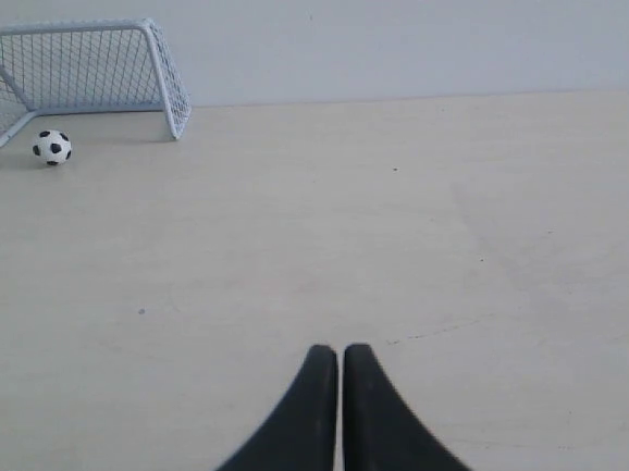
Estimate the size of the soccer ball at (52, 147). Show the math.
Real span ≈ 3.6 cm
Opposite edges: (52, 129), (52, 165)
Apparent span = 165 − 129 = 36 px
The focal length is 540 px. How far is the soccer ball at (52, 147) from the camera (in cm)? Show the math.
Depth = focal length × real span ÷ apparent span = 540 × 3.6 ÷ 36 = 54.0 cm
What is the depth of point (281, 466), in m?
0.071
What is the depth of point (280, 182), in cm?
51.4
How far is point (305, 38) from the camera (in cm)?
60.6
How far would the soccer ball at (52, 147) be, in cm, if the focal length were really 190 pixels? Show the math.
Depth = focal length × real span ÷ apparent span = 190 × 3.6 ÷ 36 = 19.0 cm
